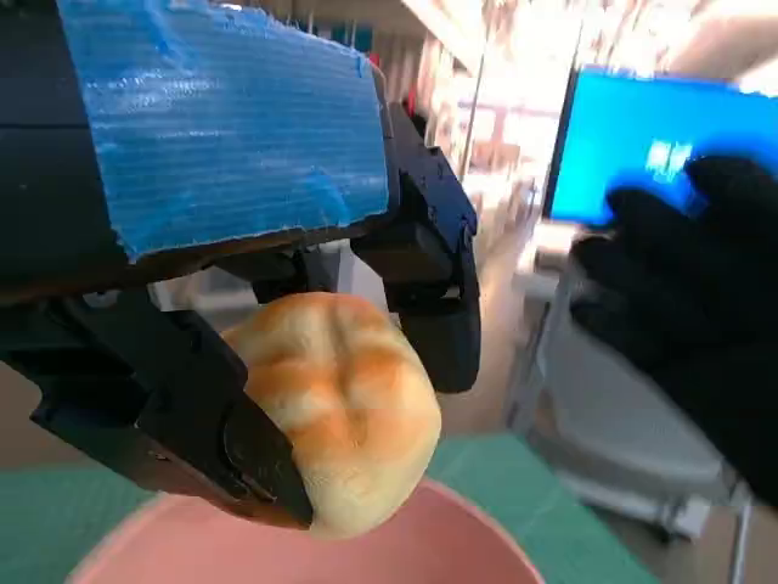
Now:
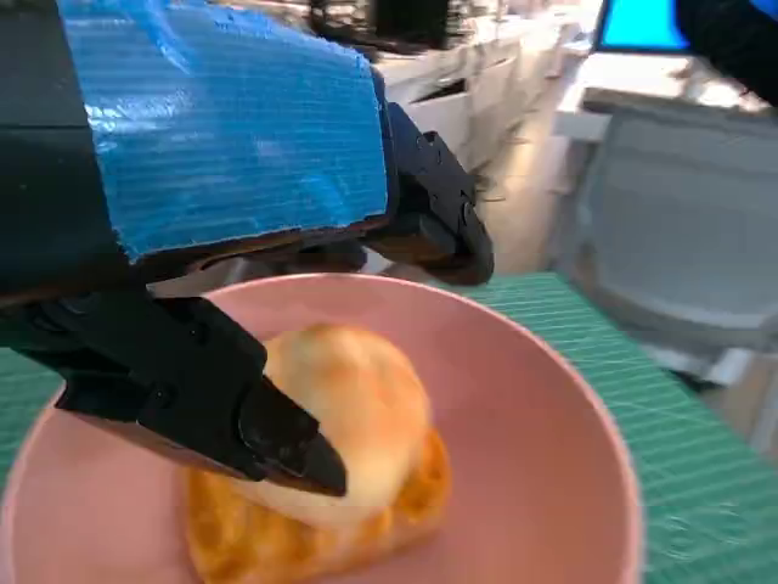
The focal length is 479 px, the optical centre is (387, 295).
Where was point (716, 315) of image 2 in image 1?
[670, 465]
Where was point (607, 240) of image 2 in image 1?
[563, 389]
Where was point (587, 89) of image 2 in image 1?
[539, 247]
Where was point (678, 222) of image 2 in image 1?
[626, 375]
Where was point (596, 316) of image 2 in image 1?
[551, 481]
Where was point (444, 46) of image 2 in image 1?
hidden
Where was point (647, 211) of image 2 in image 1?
[597, 363]
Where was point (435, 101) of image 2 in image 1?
hidden
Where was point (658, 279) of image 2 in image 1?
[613, 428]
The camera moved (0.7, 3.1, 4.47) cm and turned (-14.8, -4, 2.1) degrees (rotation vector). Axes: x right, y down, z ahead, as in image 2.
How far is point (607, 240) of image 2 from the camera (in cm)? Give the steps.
In image 1: (563, 389)
Lens distortion: small
With the camera's turn undone = (563, 389) rotated by (14.8, 4, -2.1) degrees = (600, 258)
Disparity in y = 258 - 240 = 18 px
Pixels from centre = 258 - 295 = -37 px
Depth = (focal length * move down - pixels from centre * move ahead) / disparity = (479 * 3.1 - (-37) * 4.47) / 18 = (1484.9 - (-165.39)) / 18 = 1650.29 / 18 = 91.7 cm
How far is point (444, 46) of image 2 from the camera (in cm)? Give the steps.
In image 1: hidden, so can't triangulate
Depth by eye ~ 163.9 cm
